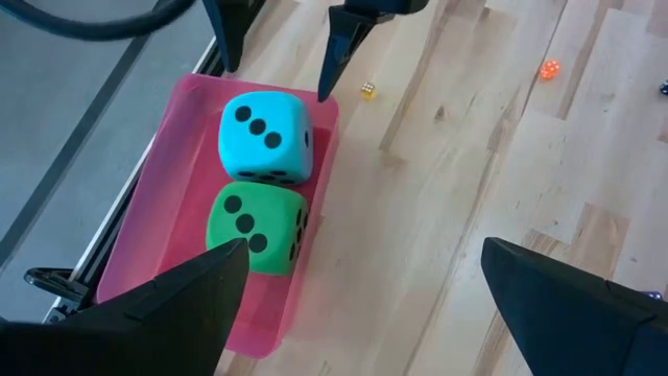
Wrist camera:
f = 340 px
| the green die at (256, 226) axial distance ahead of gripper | 0.175 metres |
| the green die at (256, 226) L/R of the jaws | Left |
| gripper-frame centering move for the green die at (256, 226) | Left 0.082 metres, down 0.076 metres |
